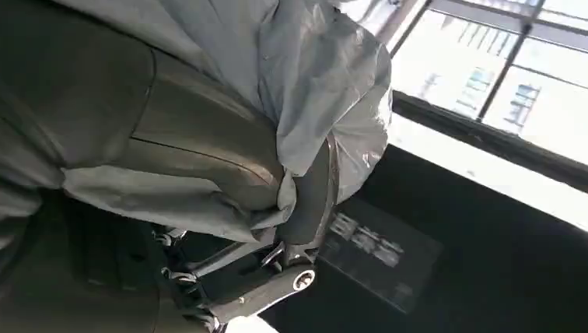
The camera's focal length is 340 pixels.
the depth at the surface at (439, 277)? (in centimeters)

18.4

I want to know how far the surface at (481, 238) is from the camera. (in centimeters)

18.8

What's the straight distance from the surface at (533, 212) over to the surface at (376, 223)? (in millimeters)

85

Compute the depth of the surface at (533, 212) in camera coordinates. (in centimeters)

18.9

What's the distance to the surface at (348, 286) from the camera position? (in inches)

7.5

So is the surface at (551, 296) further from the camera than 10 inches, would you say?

Nope

